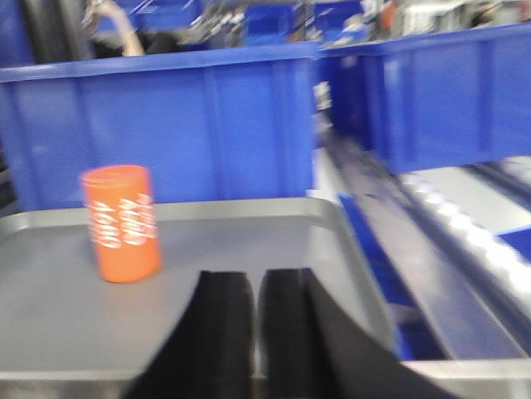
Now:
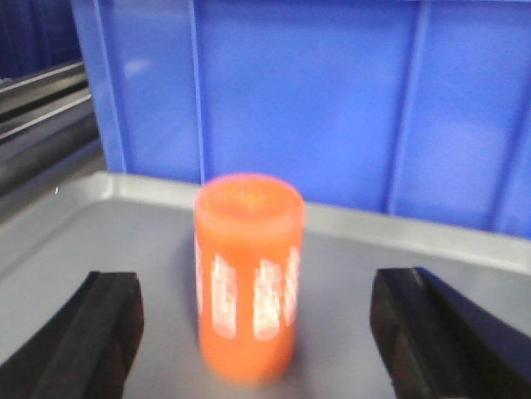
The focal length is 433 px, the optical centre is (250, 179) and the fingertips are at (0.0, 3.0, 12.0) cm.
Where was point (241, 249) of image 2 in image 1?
[108, 193]
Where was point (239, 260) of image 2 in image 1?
[108, 200]
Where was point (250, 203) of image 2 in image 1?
[112, 173]
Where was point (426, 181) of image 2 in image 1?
[241, 177]
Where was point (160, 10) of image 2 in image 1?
[51, 93]
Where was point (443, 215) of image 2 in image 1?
[257, 195]
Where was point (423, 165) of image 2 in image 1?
[236, 167]
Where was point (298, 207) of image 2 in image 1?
[141, 172]
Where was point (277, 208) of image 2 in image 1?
[127, 173]
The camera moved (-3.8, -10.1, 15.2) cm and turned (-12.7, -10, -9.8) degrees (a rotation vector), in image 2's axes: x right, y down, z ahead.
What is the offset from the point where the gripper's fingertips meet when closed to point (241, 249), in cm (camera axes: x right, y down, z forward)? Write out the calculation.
Match in image 1: (108, 193)
Lens distortion: small
With the camera's turn undone = (108, 193) rotated by (12.7, 10, 9.8) degrees = (193, 80)
Disparity in y = 80 - 249 = -169 px
Pixels from centre = 80 - 179 = -99 px
Depth = (focal length × move down - pixels from centre × move ahead) / disparity = (433 × (-10.1) - (-99) × 15.2) / (-169) = (-4373.3 - (-1504.8)) / (-169) = -2868.5 / (-169) = 17.0 cm
Right of the camera = (x - centre x) × depth / focal length = (241 - 250) × 17.0 / 433 = -0.4 cm
Down from the camera = (y - centre y) × depth / focal length = (249 - 179) × 17.0 / 433 = 2.7 cm
Offset = (right, down, depth) - fingertips = (-0.4, 2.7, 17.0) - (0.0, 3.0, 12.0) = (-0.4, -0.3, 5.0) cm
Would the fingertips close on that exact spot? no
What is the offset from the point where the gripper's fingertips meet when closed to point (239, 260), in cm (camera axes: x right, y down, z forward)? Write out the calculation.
Match in image 1: (108, 200)
Lens distortion: small
With the camera's turn undone = (108, 200) rotated by (12.7, 10, 9.8) degrees = (193, 87)
Disparity in y = 87 - 260 = -173 px
Pixels from centre = 87 - 179 = -92 px
Depth = (focal length × move down - pixels from centre × move ahead) / disparity = (433 × (-10.1) - (-92) × 15.2) / (-173) = (-4373.3 - (-1398.4)) / (-173) = -2974.9 / (-173) = 17.2 cm
Right of the camera = (x - centre x) × depth / focal length = (239 - 250) × 17.2 / 433 = -0.4 cm
Down from the camera = (y - centre y) × depth / focal length = (260 - 179) × 17.2 / 433 = 3.2 cm
Offset = (right, down, depth) - fingertips = (-0.4, 3.2, 17.2) - (0.0, 3.0, 12.0) = (-0.4, 0.2, 5.2) cm
Would the fingertips close on that exact spot? no
